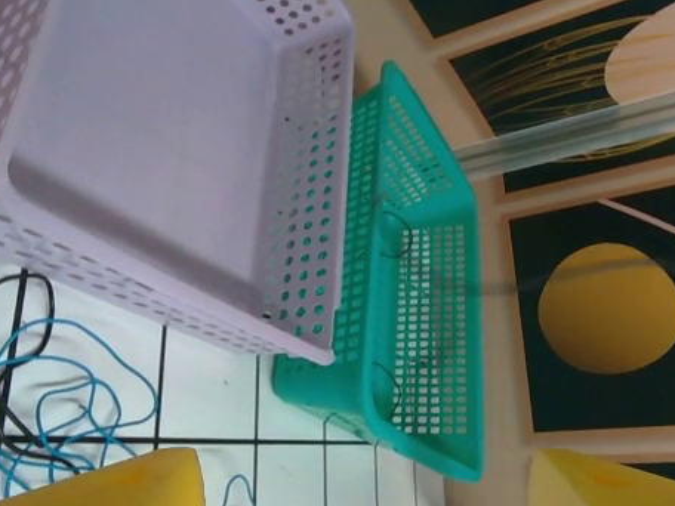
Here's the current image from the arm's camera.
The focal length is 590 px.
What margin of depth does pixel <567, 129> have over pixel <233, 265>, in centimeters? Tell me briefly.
About 37.4 centimetres.
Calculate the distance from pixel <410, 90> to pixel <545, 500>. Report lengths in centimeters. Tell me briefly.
About 53.5 centimetres.
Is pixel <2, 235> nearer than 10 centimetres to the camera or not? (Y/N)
N
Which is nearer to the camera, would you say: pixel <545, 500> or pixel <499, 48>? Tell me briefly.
Pixel <545, 500> is closest.
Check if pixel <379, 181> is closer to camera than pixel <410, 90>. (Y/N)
Y
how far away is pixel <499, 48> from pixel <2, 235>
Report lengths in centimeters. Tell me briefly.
That's roughly 58.7 centimetres.
